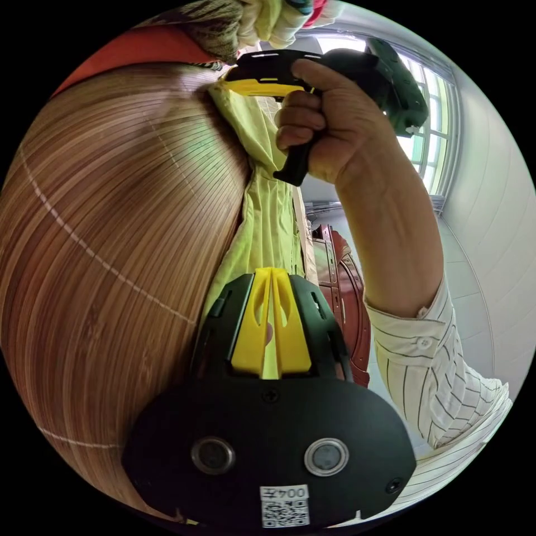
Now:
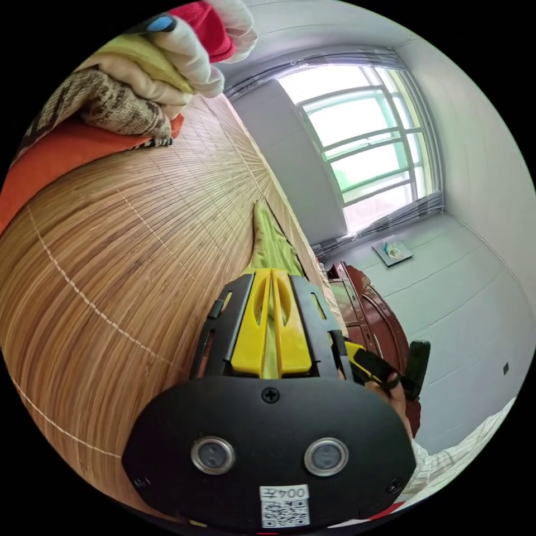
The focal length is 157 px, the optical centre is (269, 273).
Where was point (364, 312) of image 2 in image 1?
[337, 277]
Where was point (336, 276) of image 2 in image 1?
[320, 237]
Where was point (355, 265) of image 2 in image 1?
[341, 232]
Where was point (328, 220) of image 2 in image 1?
[326, 182]
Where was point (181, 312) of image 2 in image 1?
[225, 194]
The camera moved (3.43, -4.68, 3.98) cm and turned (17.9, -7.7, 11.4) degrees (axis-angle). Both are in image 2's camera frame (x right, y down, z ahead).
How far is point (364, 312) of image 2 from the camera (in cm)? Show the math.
Match in image 1: (337, 277)
Lens distortion: too large to triangulate
Depth by eye ≈ 138.5 cm
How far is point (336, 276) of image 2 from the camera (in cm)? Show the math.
Match in image 1: (320, 237)
Lens distortion: small
Without the rotation = (320, 237) rotated by (-17.9, 7.7, -11.4) degrees = (339, 274)
Shift in x = 339 - 336 = 3 px, too small to triangulate
Depth by eye ≈ 189.0 cm
